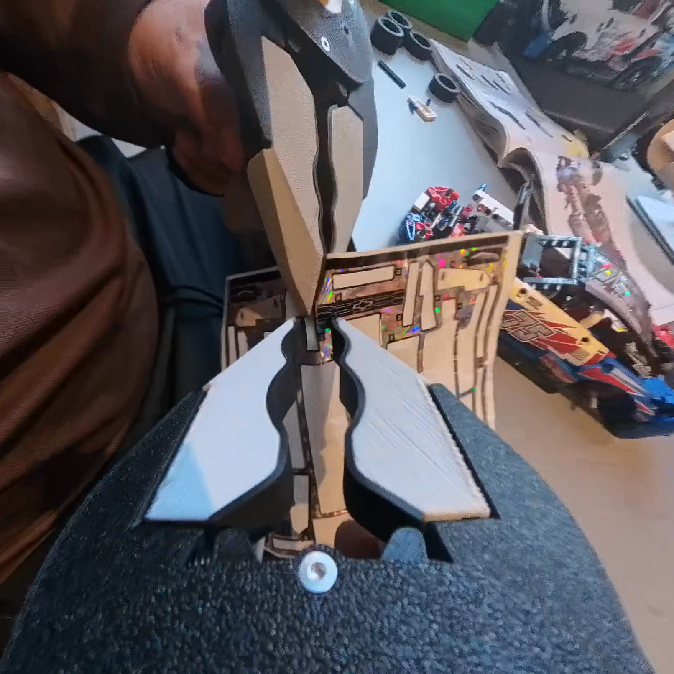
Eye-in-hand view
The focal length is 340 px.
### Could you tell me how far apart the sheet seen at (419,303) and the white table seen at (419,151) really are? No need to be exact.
Roughly 31 cm.

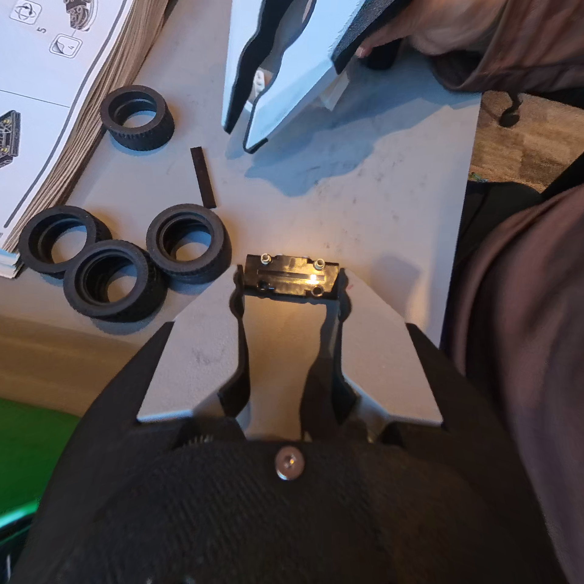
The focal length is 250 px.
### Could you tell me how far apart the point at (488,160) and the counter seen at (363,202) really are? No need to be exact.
Roughly 125 cm.

